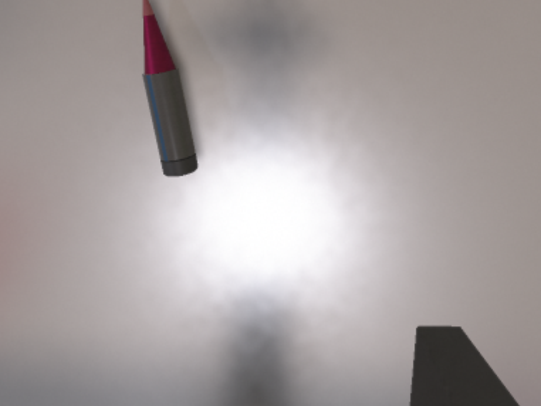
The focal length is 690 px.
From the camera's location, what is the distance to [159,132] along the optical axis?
1.157ft

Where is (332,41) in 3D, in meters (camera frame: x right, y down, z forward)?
(0.032, -0.083, 0.354)

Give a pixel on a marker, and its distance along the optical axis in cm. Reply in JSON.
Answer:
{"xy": [166, 101], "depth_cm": 34.6}

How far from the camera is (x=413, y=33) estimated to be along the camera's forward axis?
1.157 ft

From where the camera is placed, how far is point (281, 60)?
357mm

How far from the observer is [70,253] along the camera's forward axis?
0.394 metres

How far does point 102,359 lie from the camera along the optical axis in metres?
0.416

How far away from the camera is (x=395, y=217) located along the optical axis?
386 millimetres

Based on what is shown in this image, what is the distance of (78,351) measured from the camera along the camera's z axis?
0.415m

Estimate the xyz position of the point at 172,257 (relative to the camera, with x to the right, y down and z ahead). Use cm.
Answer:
(-5.6, 3.1, 39.4)

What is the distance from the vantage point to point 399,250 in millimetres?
392
